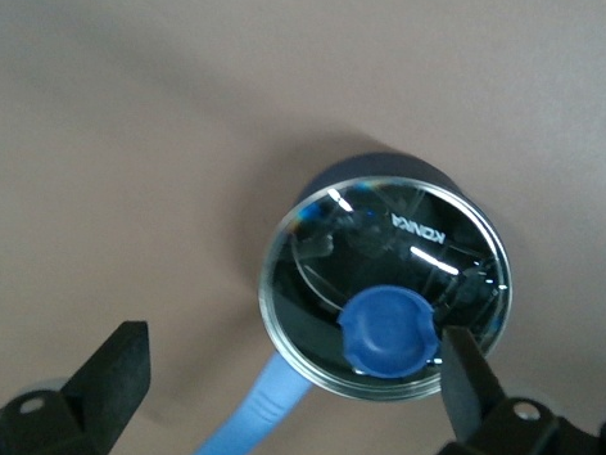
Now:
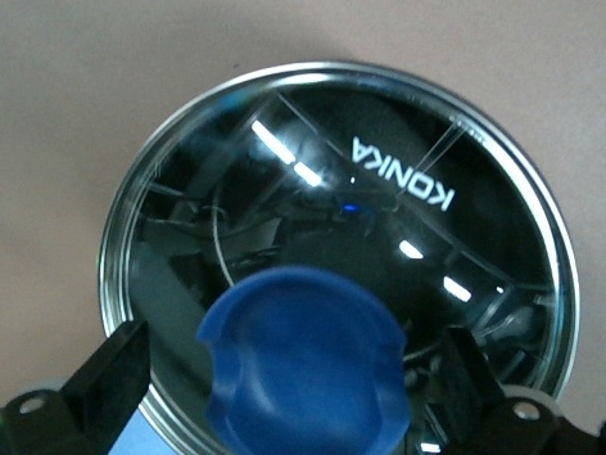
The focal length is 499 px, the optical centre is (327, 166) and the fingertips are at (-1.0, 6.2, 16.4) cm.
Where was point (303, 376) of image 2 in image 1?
[386, 334]
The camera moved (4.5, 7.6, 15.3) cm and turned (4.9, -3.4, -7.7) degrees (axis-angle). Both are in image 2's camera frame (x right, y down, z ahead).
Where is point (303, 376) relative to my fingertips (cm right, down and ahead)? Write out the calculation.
Match in image 1: (386, 334)
Lens distortion: small
Corrected for the turn = (386, 334) rotated by (-4.9, 3.4, 7.7) degrees = (392, 393)
Shift in x = 392 − 303 = 89 px
Pixels from centre = 392 − 327 = 65 px
Depth = (focal length × move right − pixels from centre × move ahead) / shift = (499 × 4.5 − 65 × 15.3) / 89 = (2245.5 − 994.5) / 89 = 1251 / 89 = 14.1 cm
Right of the camera = (x − centre x) × depth / focal length = (303 − 327) × 14.1 / 499 = -0.7 cm
Down from the camera = (y − centre y) × depth / focal length = (376 − 166) × 14.1 / 499 = 5.9 cm
From the fingertips = (right, down, depth) − fingertips = (-0.7, 5.9, 14.1) − (-1.0, 6.2, 16.4) = (0.3, -0.3, -2.3) cm
Between the fingers? yes
